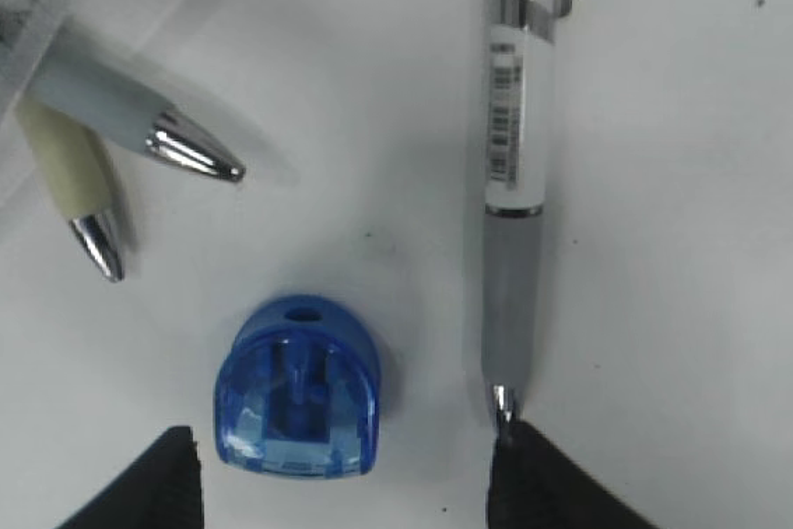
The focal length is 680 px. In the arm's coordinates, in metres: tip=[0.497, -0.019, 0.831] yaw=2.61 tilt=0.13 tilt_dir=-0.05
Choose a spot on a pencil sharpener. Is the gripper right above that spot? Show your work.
Pencil sharpener: pixel (297, 389)
Where the gripper would land: (353, 362)
Error right in the picture ~ -0.012 m
Error up in the picture ~ -0.007 m
Picture right, in the arm's axes = (cos(yaw), sin(yaw)) = (cos(2.61), sin(2.61)) = (-0.862, 0.507)
Picture up, in the arm's axes = (-sin(yaw), cos(yaw)) = (-0.507, -0.862)
Move = error right * picture right + error up * picture up = -0.012 * (-0.862, 0.507) + (-0.007) * (-0.507, -0.862) = (0.014, 0.000) m
Target = tip + move = (0.497, -0.019) + (0.014, 0.000) = (0.511, -0.019) m
Length of the move = sqrt(0.014**2 + 0.000**2) = 0.014 m
Lined up (within 0.02 m)? 0.014 < 0.02, so yes
